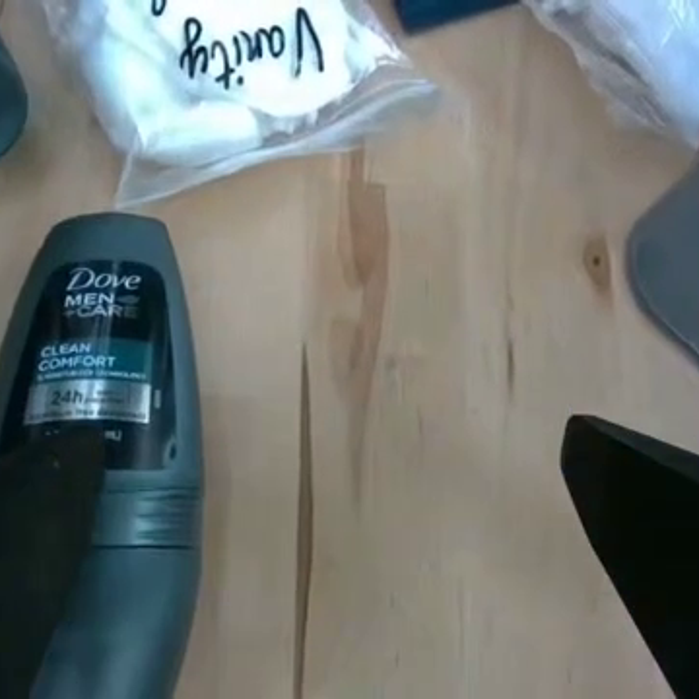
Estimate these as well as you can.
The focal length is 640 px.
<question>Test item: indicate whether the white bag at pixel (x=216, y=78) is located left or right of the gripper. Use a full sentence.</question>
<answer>Relative to the gripper, the white bag at pixel (x=216, y=78) is on the left.</answer>
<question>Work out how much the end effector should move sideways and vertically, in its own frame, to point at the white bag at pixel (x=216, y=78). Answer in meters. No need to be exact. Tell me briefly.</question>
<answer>Shift 0.03 m to the left and 0.06 m up.</answer>
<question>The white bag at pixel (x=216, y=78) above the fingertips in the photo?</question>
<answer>Yes.</answer>
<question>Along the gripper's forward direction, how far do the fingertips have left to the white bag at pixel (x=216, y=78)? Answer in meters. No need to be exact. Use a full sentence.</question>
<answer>The forward distance from the fingertips along the gripper's axis to the white bag at pixel (x=216, y=78) is 0.07 m.</answer>
